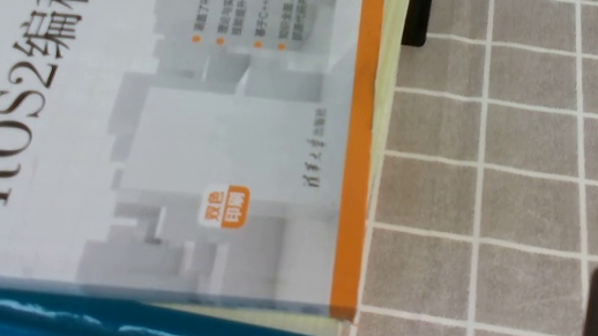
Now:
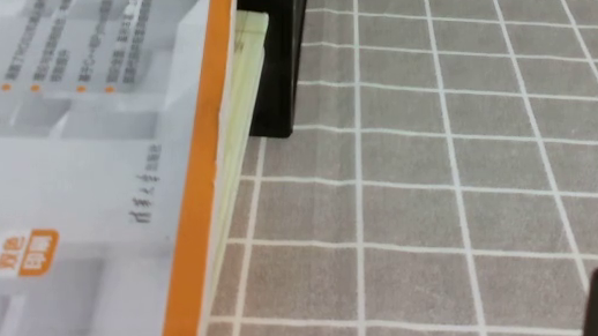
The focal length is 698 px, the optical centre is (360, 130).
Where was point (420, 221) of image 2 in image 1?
[539, 145]
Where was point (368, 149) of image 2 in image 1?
[497, 65]
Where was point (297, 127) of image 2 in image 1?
[430, 35]
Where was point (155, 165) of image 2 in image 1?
[321, 130]
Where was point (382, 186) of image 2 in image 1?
[507, 106]
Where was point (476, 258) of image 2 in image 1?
[588, 188]
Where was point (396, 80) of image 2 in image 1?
out of view
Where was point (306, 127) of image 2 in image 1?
[439, 36]
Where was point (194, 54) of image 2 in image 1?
[354, 11]
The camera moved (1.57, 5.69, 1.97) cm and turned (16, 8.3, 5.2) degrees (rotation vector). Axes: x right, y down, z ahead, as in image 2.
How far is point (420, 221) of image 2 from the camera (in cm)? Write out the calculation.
In image 1: (539, 145)
Lens distortion: small
Without the rotation = (539, 145) rotated by (-16, -8.3, -5.2) degrees = (449, 331)
Disparity in y = 331 − 221 = 110 px
Pixels from centre = 331 − 130 = 201 px
Depth = (focal length × move down − pixels from centre × move ahead) / disparity = (698 × 5.69 − 201 × 1.97) / 110 = (3971.62 − 395.97) / 110 = 3575.65 / 110 = 32.5 cm
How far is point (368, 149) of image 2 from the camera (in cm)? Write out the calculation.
In image 1: (497, 65)
Lens distortion: small
Without the rotation = (497, 65) rotated by (-16, -8.3, -5.2) degrees = (397, 254)
Disparity in y = 254 − 149 = 105 px
Pixels from centre = 254 − 130 = 124 px
Depth = (focal length × move down − pixels from centre × move ahead) / disparity = (698 × 5.69 − 124 × 1.97) / 105 = (3971.62 − 244.28) / 105 = 3727.34 / 105 = 35.5 cm
